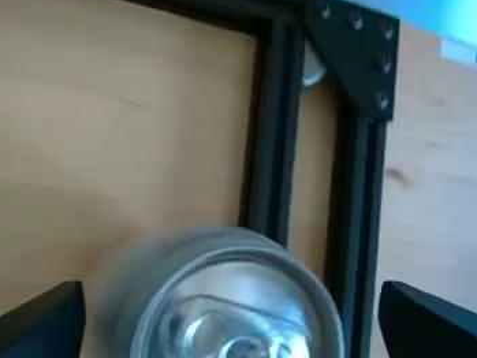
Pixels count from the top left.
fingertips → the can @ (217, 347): 11 millimetres
